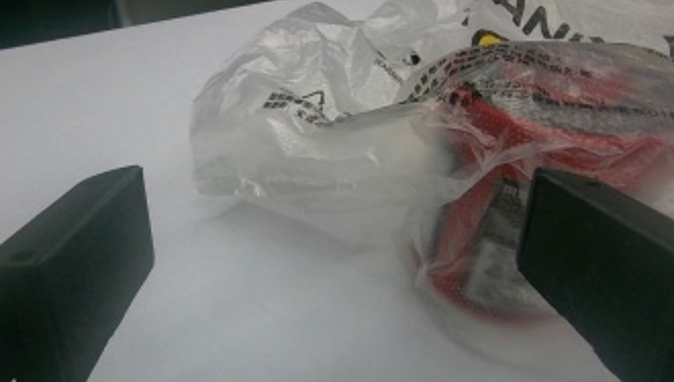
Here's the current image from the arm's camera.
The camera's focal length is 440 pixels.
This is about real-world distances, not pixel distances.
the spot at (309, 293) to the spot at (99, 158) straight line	0.139 metres.
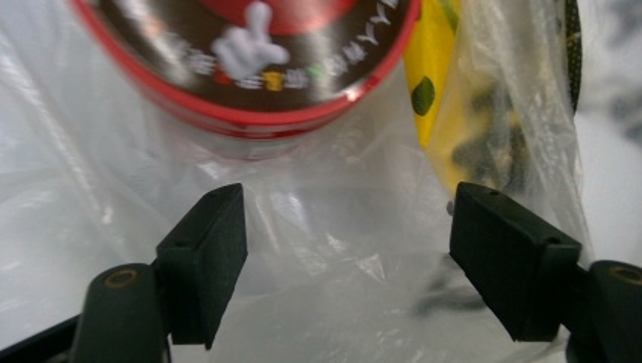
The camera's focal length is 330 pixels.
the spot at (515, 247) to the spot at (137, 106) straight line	0.126 metres.
